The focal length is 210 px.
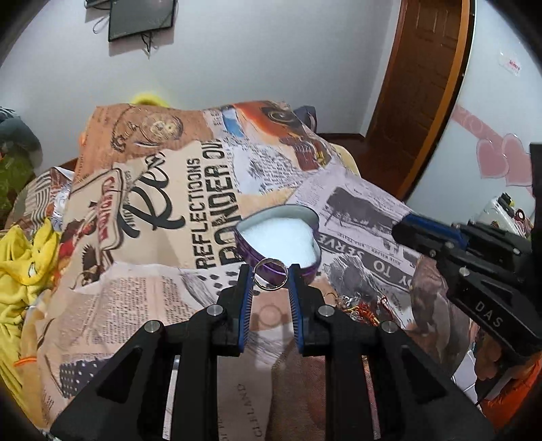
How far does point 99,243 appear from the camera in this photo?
188mm

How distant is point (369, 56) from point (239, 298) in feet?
7.252

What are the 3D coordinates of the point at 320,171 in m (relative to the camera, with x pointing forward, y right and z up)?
(0.411, 0.100, 0.097)

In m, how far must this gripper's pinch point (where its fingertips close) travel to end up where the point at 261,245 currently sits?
0.098

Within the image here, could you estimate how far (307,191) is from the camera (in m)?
0.333

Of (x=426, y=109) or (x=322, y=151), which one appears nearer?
(x=322, y=151)

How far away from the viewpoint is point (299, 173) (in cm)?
39.6

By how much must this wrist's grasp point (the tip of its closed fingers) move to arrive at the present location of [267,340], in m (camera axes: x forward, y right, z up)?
(0.031, -0.003, -0.073)

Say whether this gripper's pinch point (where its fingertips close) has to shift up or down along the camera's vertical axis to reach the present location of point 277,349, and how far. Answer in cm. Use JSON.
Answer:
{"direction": "down", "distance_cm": 7.9}

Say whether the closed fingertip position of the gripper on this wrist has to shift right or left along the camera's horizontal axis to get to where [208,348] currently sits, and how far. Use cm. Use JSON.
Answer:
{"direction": "left", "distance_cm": 2.1}

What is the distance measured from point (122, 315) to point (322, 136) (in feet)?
6.775

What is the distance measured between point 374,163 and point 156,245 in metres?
2.025

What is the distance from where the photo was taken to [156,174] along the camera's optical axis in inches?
11.90

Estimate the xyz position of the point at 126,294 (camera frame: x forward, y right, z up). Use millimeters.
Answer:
(146, -132, -69)

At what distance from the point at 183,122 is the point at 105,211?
38.7 cm

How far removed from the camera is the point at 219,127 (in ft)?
2.075

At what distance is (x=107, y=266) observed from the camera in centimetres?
16.7

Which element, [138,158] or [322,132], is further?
[322,132]

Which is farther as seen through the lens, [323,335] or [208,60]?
[208,60]

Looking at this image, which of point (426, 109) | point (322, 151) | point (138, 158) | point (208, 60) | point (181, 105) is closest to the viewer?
point (138, 158)

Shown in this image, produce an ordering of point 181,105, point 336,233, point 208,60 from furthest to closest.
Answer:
point 181,105
point 208,60
point 336,233

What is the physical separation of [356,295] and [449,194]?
1.117 meters

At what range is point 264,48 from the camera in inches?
41.65

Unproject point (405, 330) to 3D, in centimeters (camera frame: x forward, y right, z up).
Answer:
(16.8, 14.6, -12.2)

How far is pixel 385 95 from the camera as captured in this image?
1.565 meters

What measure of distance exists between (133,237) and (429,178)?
136.2 centimetres

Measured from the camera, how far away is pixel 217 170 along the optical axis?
33.6cm
